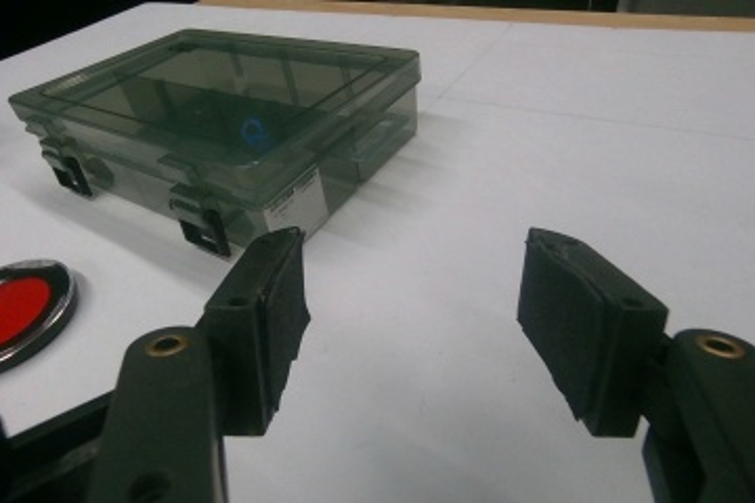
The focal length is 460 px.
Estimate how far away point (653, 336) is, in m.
0.071
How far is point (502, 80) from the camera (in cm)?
31.3
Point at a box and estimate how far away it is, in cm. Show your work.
Location: (233, 128)
Edges: (28, 126), (387, 157)
Size in the image = √((387 − 28)² + (157 − 126)²) = 360 px
Physical size ≈ 20.0 cm
Depth = focal length × physical size ÷ size in the image = 460 × 20.0 ÷ 360 = 25.6 cm
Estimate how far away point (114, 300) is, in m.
0.200
